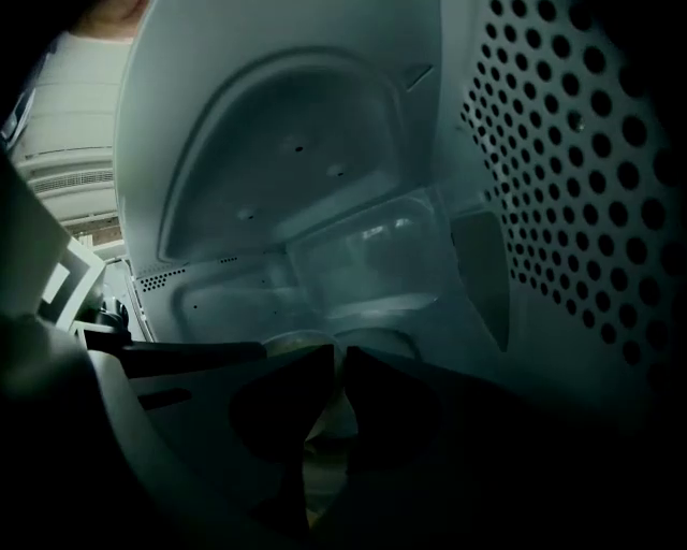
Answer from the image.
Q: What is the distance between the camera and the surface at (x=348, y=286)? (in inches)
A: Estimated at 12 inches.
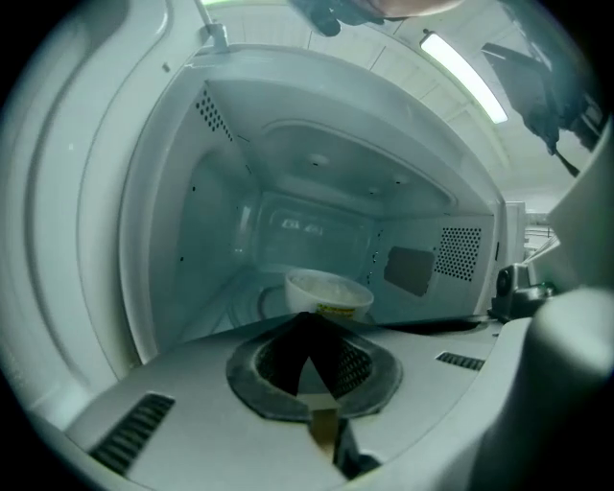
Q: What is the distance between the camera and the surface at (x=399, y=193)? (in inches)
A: Estimated at 7 inches.
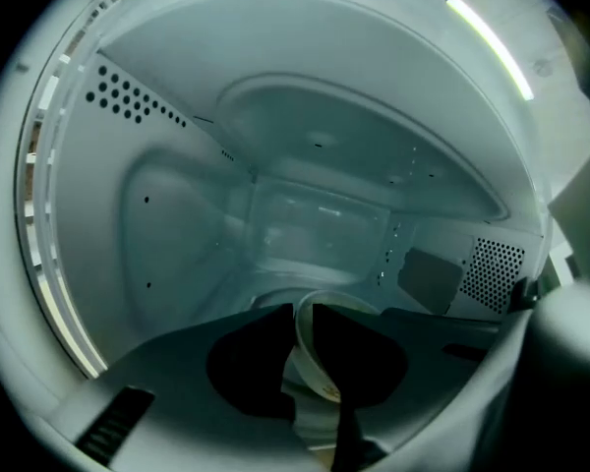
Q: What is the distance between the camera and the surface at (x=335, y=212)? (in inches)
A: Estimated at 11 inches.
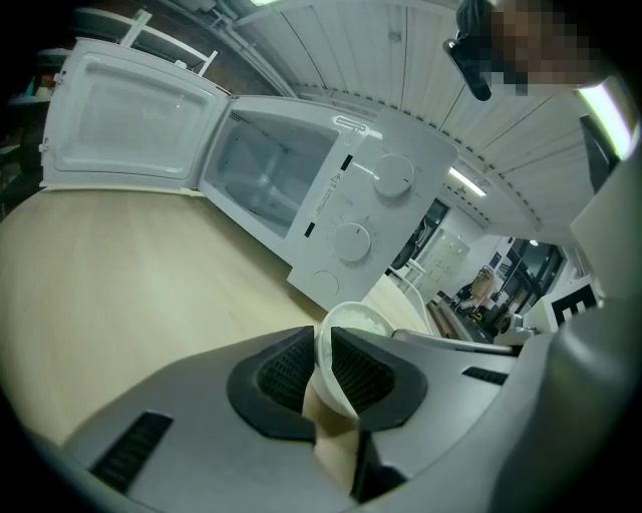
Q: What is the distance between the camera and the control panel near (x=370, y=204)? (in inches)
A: Estimated at 6 inches.
